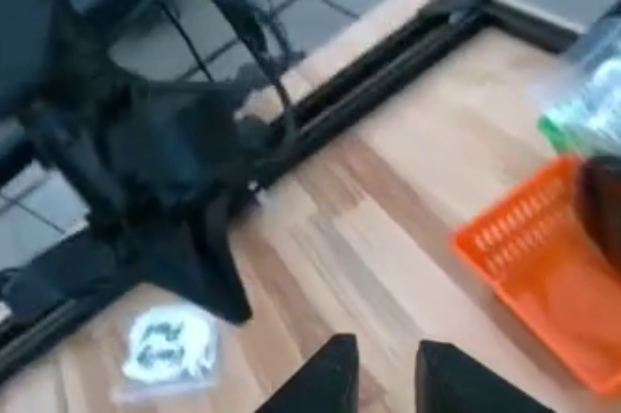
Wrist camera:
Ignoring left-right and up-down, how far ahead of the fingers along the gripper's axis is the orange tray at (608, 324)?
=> 26.0 cm
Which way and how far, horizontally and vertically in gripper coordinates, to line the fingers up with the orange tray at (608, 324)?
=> 17.4 cm right, 12.7 cm down
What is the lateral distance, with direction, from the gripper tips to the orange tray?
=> 17.4 cm right
